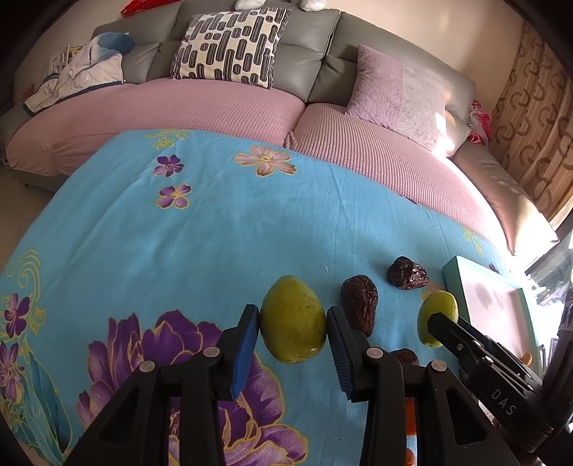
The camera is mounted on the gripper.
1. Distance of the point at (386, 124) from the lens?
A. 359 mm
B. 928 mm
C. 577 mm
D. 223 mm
C
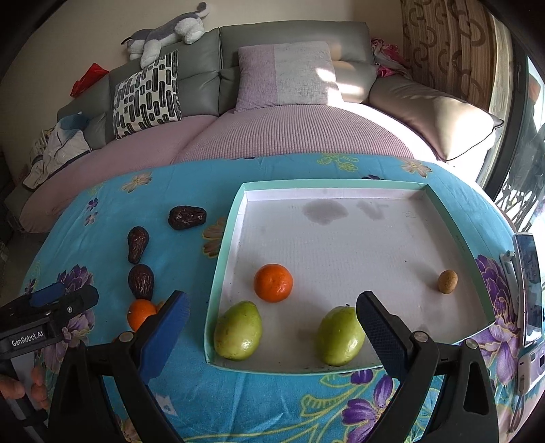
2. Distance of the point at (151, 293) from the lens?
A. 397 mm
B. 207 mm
B
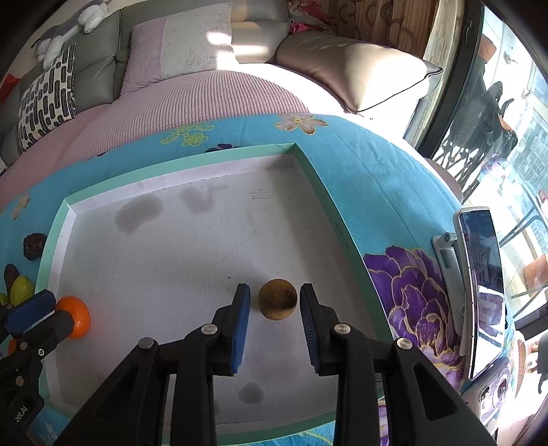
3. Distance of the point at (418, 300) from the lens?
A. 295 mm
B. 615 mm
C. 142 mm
C
